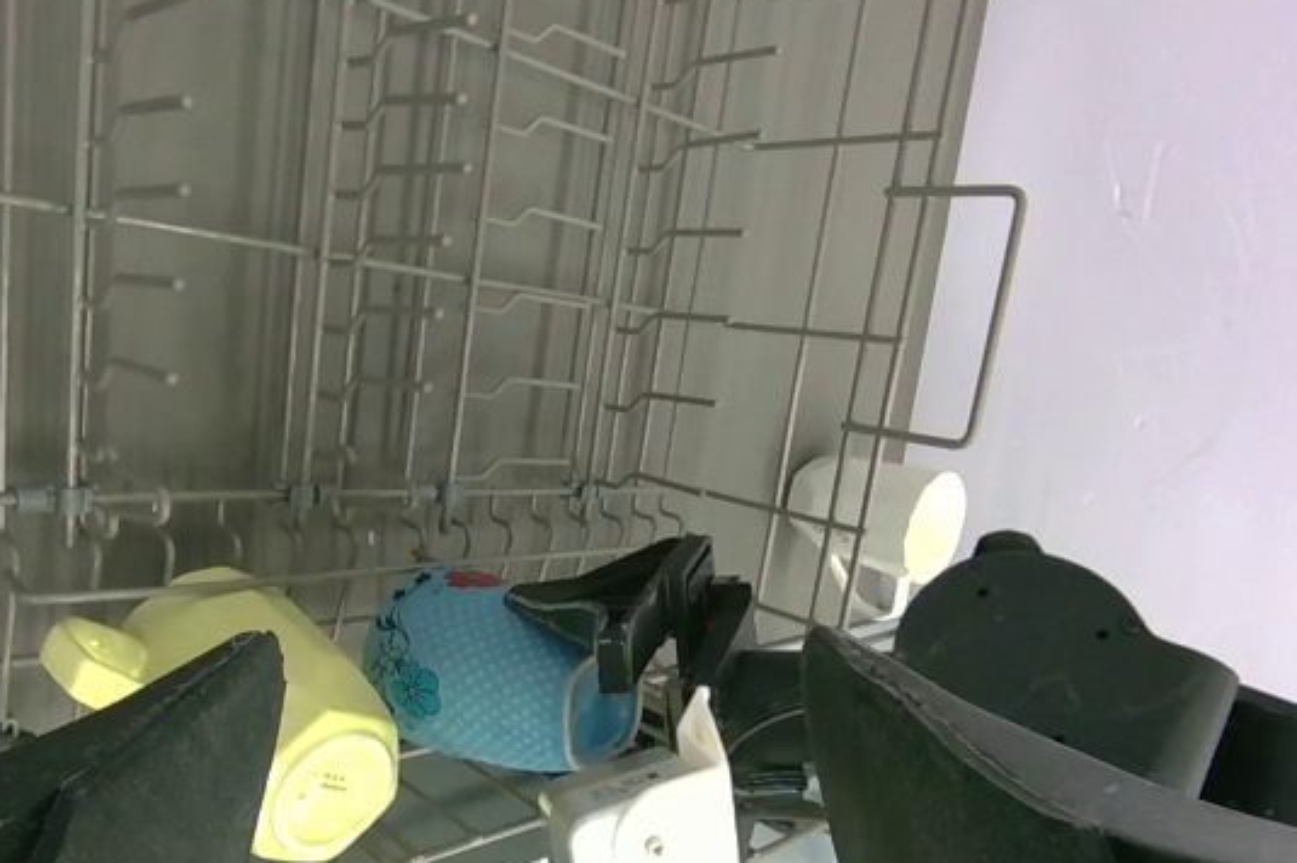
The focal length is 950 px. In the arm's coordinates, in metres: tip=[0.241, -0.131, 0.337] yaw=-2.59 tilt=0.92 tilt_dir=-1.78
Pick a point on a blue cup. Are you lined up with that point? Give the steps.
Blue cup: pixel (486, 687)
Going straight down, the gripper lands at: (28, 432)
Gap right in the picture ~ 0.122 m
Gap up in the picture ~ -0.101 m
Picture right, in the arm's axes = (cos(yaw), sin(yaw)) = (cos(-2.59), sin(-2.59)) = (-0.852, -0.524)
Picture up, in the arm's axes = (-sin(yaw), cos(yaw)) = (0.524, -0.852)
Move = gap right * picture right + gap up * picture up = 0.122 * (-0.852, -0.524) + (-0.101) * (0.524, -0.852) = (-0.157, 0.022) m
Goal = tip + move = (0.241, -0.131) + (-0.157, 0.022) = (0.084, -0.109) m
Distance to move = sqrt((-0.157)**2 + 0.022**2) = 0.159 m
Lined up (within 0.02 m)? 0.159 >= 0.02, so no
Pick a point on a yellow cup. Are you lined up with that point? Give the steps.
Yellow cup: pixel (335, 759)
Going straight down, the gripper lands at: (28, 432)
Gap right in the picture ~ 0.048 m
Gap up in the picture ~ -0.102 m
Picture right, in the arm's axes = (cos(yaw), sin(yaw)) = (cos(-2.59), sin(-2.59)) = (-0.852, -0.524)
Picture up, in the arm's axes = (-sin(yaw), cos(yaw)) = (0.524, -0.852)
Move = gap right * picture right + gap up * picture up = 0.048 * (-0.852, -0.524) + (-0.102) * (0.524, -0.852) = (-0.094, 0.062) m
Goal = tip + move = (0.241, -0.131) + (-0.094, 0.062) = (0.147, -0.069) m
Distance to move = sqrt((-0.094)**2 + 0.062**2) = 0.113 m
Lined up (within 0.02 m)? 0.113 >= 0.02, so no
